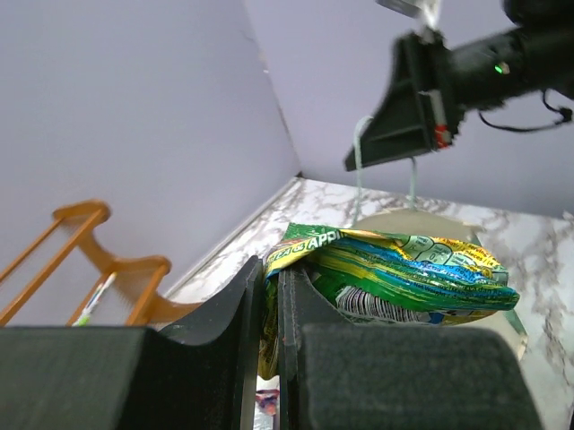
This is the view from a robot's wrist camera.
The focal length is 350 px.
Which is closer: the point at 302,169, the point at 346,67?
point at 346,67
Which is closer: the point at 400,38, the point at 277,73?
point at 400,38
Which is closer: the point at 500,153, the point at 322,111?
point at 500,153
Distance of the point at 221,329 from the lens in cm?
7.1
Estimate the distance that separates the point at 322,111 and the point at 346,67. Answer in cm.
14.2
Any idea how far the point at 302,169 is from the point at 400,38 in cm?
81.3
